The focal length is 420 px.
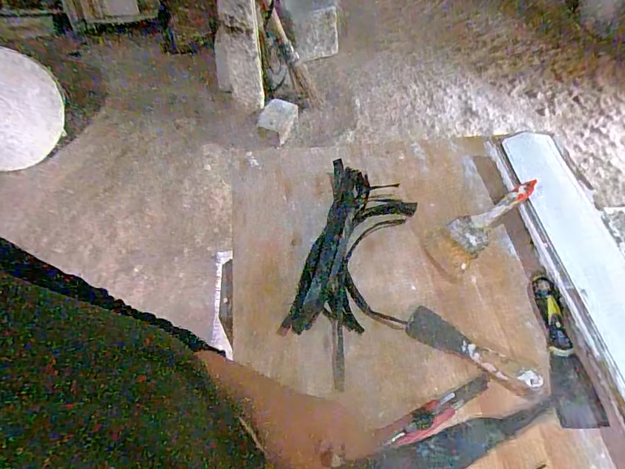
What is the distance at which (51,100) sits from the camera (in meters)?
1.740

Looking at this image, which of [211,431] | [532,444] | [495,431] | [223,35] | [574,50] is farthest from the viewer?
[574,50]

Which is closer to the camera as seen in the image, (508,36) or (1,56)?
(1,56)

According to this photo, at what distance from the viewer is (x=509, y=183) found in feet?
2.172

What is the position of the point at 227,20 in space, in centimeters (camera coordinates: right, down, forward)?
(-31.7, -80.3, 158.3)

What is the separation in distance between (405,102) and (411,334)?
1737mm

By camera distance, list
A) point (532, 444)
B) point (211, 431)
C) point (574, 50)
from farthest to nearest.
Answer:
1. point (574, 50)
2. point (532, 444)
3. point (211, 431)

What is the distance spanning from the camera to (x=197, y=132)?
196.6 cm

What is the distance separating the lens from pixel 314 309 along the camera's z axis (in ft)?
1.913

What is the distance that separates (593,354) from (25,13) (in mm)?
2640

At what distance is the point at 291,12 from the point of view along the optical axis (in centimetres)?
202.7

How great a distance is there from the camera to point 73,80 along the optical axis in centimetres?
203.5

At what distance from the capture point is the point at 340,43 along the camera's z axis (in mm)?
2123

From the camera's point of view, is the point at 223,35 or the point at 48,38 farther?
the point at 48,38

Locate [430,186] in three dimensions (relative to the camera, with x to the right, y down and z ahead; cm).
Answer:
(19.7, -8.0, 70.0)

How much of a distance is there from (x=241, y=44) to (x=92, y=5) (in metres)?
1.089

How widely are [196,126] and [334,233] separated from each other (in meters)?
1.530

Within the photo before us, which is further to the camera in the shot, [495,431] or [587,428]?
[587,428]

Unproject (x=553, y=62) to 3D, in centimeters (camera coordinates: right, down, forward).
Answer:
(119.6, -85.2, 206.2)

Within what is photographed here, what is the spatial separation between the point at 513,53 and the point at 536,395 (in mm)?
2131

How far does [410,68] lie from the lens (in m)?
2.170

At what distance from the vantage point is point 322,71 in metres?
2.215

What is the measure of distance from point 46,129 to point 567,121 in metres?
2.287
